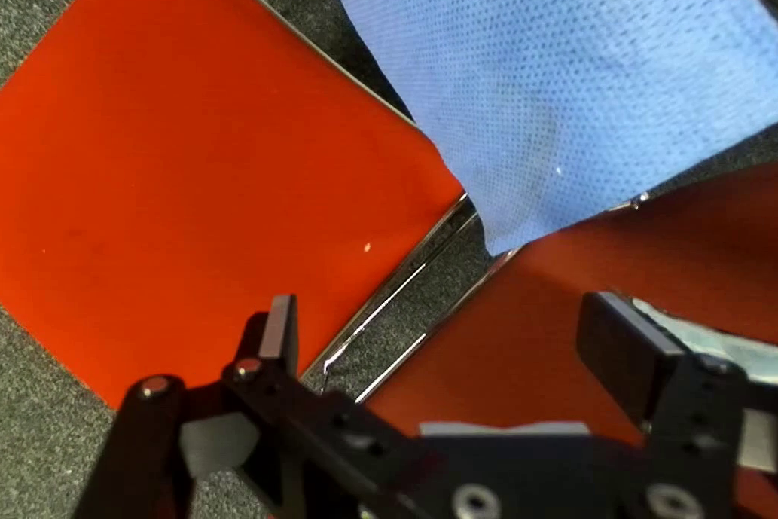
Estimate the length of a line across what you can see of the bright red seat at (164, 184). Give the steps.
Physical span ≈ 42.1 cm
Endpoints: (22, 64), (337, 330)
Span in the image = √((337 - 22)² + (330 - 64)²) = 412 px
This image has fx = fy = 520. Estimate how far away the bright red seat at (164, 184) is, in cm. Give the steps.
Depth = focal length · physical span / span in the image = 520 · 42.1 / 412 = 53.1 cm
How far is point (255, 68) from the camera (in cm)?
52.0
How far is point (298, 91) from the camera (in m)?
0.516
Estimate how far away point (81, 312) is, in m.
0.541
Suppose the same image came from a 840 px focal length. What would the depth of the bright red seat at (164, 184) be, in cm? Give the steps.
Depth = focal length · physical span / span in the image = 840 · 42.1 / 412 = 85.8 cm
